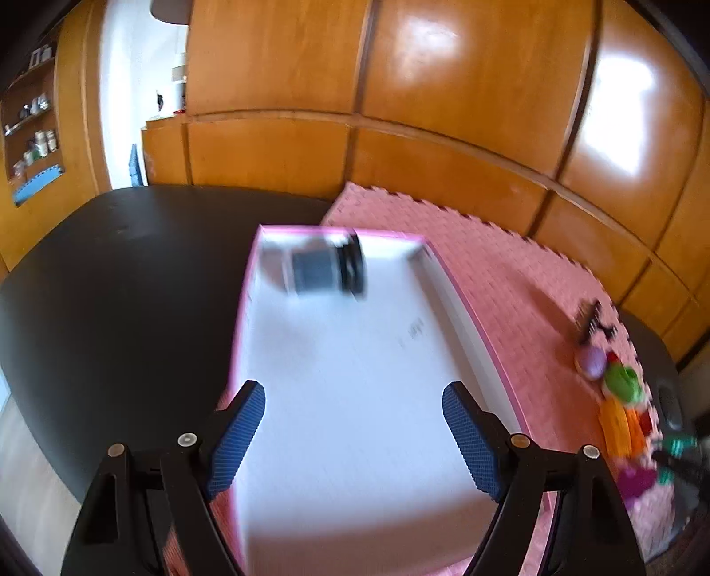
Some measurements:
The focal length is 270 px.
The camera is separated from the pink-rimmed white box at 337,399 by 0.179 m.
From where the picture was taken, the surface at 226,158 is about 0.465 m away.
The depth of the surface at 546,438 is 0.176 m.
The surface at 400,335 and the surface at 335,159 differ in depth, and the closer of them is the surface at 400,335.
